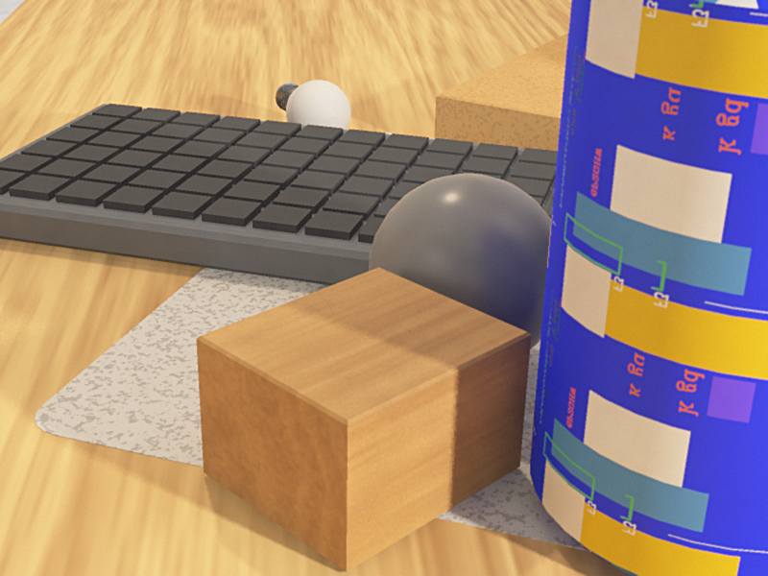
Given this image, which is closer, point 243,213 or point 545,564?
point 545,564

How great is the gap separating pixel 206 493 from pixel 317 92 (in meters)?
0.265

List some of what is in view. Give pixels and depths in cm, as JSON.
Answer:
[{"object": "bulb", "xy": [314, 104], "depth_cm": 50.1}]

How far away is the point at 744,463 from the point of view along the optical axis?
0.221 metres

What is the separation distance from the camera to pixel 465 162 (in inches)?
18.06

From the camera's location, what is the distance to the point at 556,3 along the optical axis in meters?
0.834

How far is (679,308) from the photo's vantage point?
0.214 metres

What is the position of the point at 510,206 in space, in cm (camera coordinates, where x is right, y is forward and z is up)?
(3.4, 30.6, 2.2)

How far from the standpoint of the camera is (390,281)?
0.294m

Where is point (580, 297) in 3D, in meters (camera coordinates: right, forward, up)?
(0.040, 0.233, -0.002)

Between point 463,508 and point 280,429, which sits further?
point 463,508

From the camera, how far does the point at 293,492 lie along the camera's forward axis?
0.835 feet

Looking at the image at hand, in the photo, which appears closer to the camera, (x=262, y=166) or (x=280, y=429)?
(x=280, y=429)

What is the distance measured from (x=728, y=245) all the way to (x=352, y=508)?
3.76 inches

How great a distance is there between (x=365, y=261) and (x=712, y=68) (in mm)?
192

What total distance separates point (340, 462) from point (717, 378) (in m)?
0.078

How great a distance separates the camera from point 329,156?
0.452 metres

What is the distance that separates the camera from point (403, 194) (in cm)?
41.6
